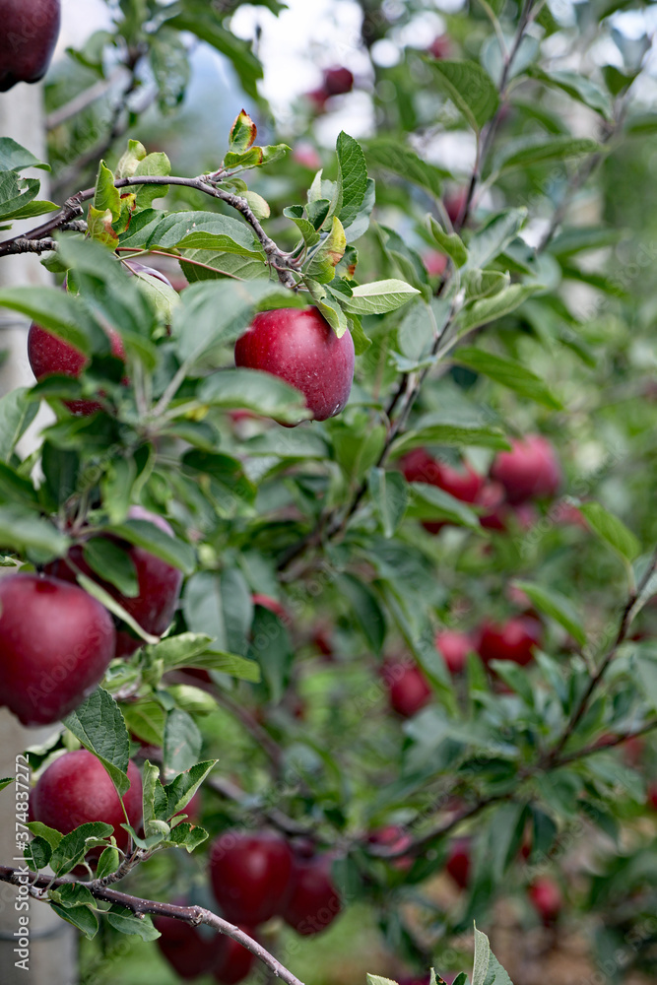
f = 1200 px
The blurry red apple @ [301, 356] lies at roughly 70.2 cm from the camera.
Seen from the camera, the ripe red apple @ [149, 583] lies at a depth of 75.6 cm.
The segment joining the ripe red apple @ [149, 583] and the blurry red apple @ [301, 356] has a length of 17.7 cm.
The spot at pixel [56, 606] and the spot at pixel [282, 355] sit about 19.4 cm from each other.
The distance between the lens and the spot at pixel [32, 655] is 63.3 cm.
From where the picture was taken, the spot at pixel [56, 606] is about 64.6 cm away.
